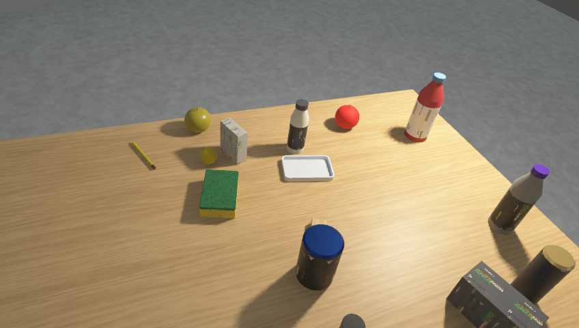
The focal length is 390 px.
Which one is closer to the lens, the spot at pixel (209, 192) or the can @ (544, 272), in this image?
the can @ (544, 272)
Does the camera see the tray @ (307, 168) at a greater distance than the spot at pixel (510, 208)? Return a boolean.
true
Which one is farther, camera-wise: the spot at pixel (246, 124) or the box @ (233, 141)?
the spot at pixel (246, 124)
